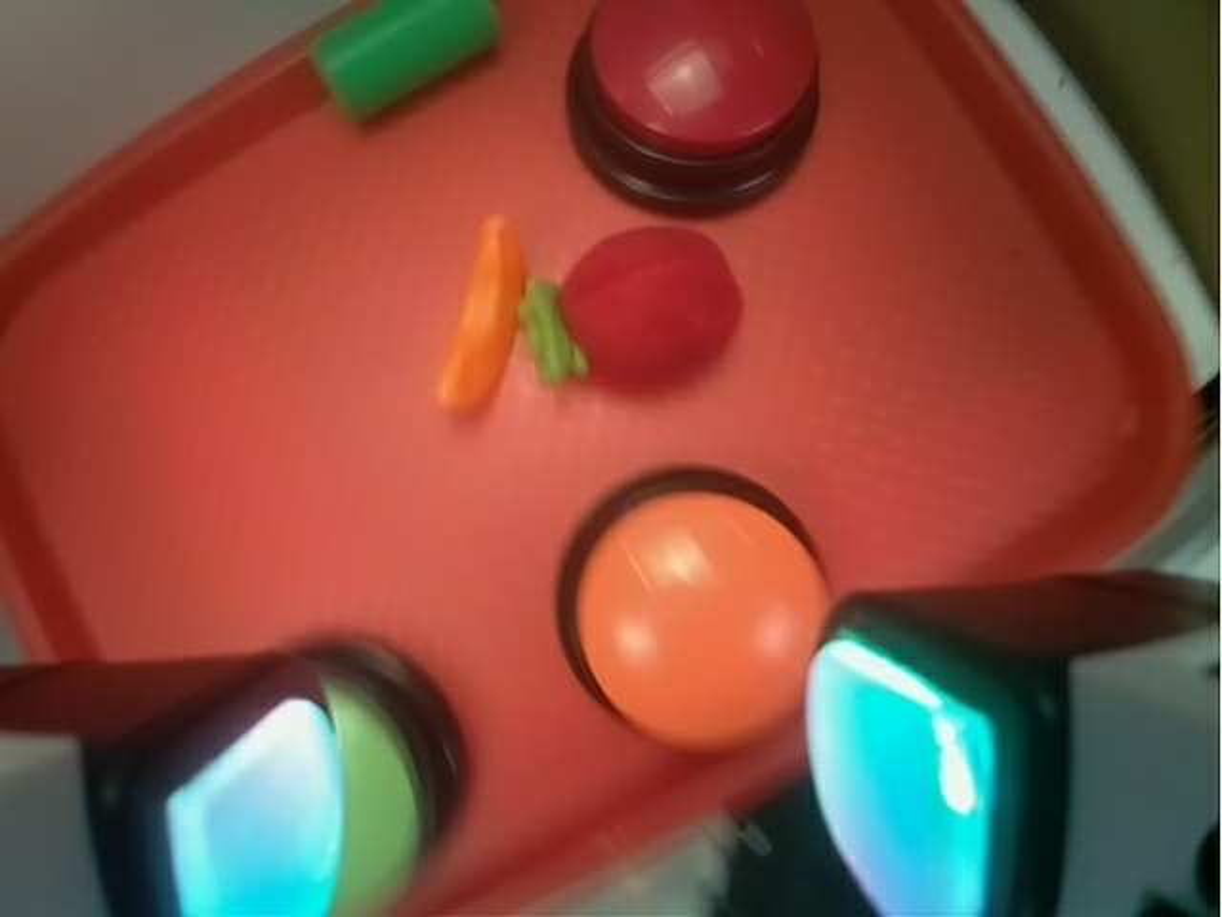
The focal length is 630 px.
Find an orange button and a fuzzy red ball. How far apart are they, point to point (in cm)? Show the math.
Orange button: pixel (697, 614), depth ≈ 18.4 cm
Fuzzy red ball: pixel (655, 302), depth ≈ 19.7 cm
Offset in the image plane ≈ 9.5 cm
Depth offset = 19.7 − 18.4 = 1.3 cm
Distance = √(offset in the image plane² + depth offset²) = √(9.5² + 1.3²) = 9.6 cm
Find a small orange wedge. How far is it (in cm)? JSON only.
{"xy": [482, 316], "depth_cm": 21.5}
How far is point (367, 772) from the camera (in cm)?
19.1
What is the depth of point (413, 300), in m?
0.234
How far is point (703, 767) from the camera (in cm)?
21.6
